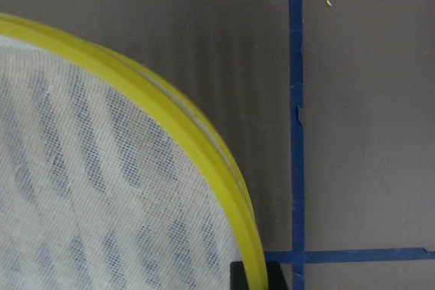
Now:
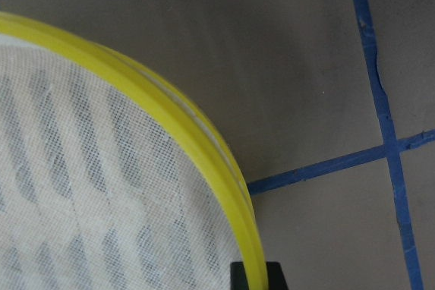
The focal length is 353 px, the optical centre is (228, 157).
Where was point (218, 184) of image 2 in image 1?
moved
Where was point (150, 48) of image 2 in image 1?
out of view
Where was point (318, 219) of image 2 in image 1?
out of view
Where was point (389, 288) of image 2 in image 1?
out of view
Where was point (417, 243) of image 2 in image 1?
out of view
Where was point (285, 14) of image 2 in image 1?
out of view
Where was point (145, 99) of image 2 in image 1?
moved
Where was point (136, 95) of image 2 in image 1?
moved
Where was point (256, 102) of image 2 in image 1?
out of view
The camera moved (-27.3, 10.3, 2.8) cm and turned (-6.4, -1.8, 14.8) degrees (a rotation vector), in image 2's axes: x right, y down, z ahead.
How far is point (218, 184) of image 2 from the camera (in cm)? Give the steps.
Same point in image 1: it moved, so can't triangulate
Estimated depth ~ 11.9 cm
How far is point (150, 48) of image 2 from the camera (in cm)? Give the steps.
Same point in image 1: out of view, so can't triangulate
Estimated depth ~ 24.4 cm
